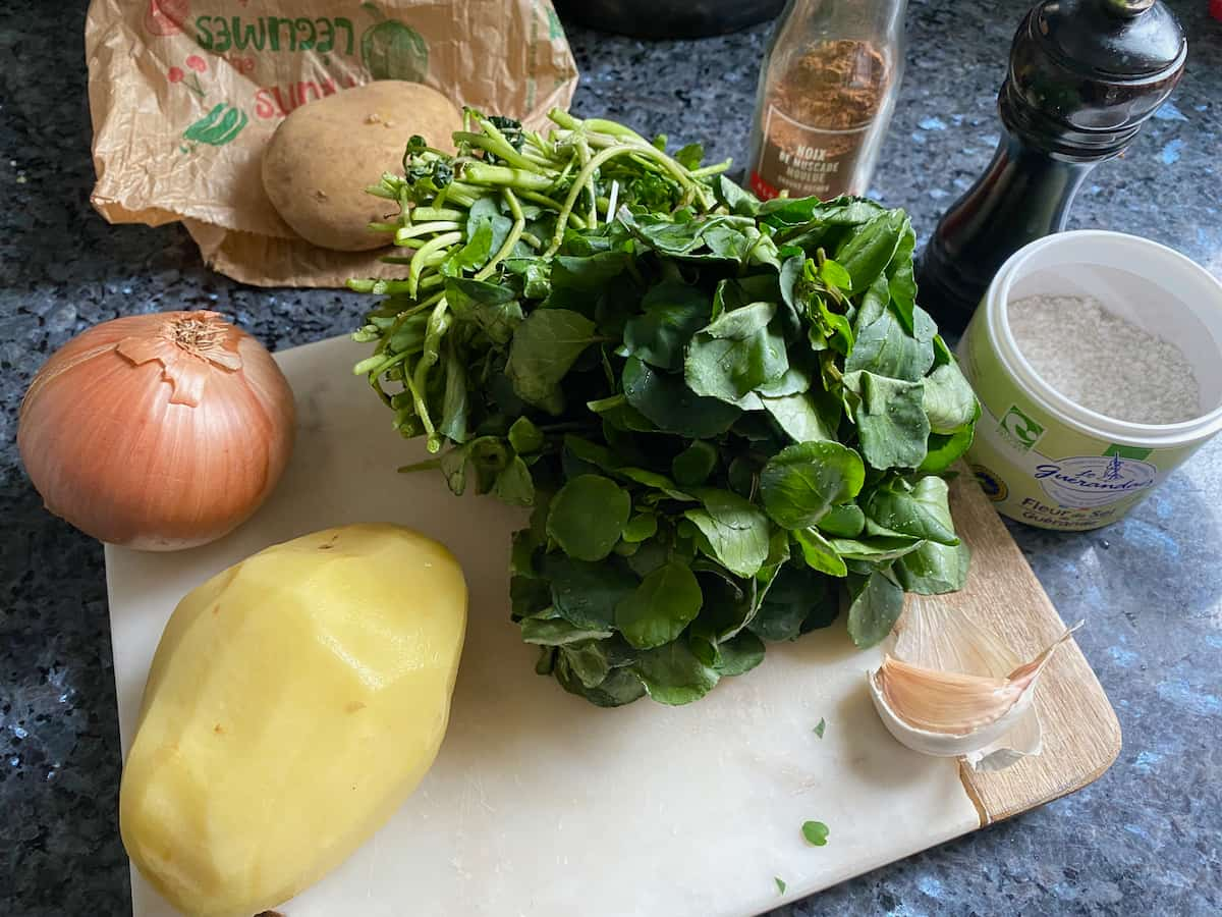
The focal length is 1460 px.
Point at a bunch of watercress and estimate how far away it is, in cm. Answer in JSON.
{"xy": [673, 399], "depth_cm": 36.1}
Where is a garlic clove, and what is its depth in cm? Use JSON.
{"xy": [958, 690], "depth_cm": 40.2}
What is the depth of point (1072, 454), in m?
0.418
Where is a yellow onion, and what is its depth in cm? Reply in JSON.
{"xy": [157, 429], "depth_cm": 40.2}
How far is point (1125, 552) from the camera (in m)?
0.462
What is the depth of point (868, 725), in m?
0.410
